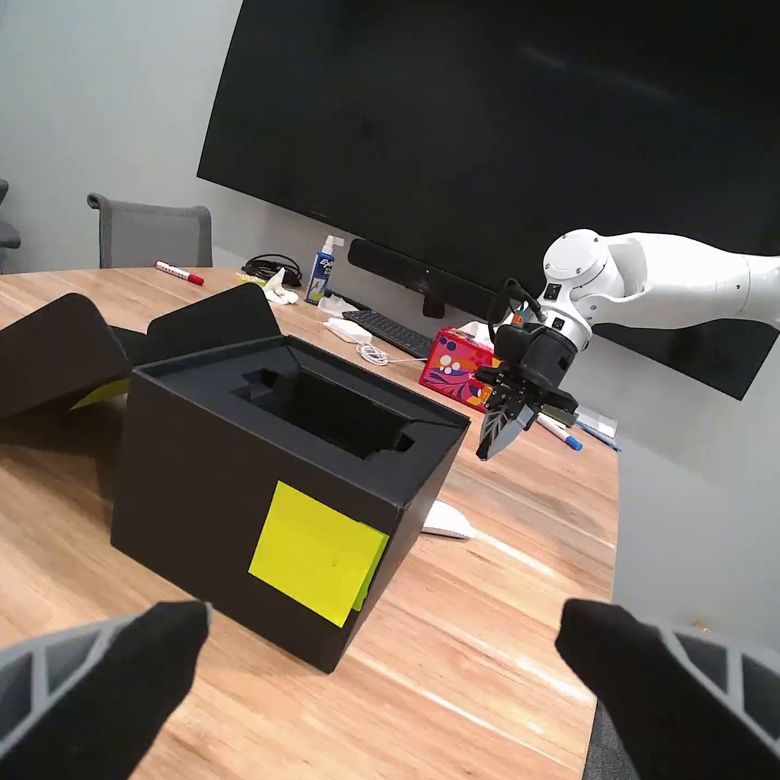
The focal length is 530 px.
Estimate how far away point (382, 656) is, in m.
0.422
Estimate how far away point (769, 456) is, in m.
1.362
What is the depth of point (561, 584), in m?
0.613
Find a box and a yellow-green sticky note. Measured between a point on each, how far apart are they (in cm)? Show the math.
Box: pixel (279, 479), depth ≈ 33.9 cm
Yellow-green sticky note: pixel (318, 555), depth ≈ 34.8 cm
Offset across the image ≈ 5.5 cm
Depth offset = 34.8 - 33.9 = 0.9 cm
Straight-line distance = √(offset across the image² + depth offset²) = √(5.5² + 0.9²) = 5.6 cm
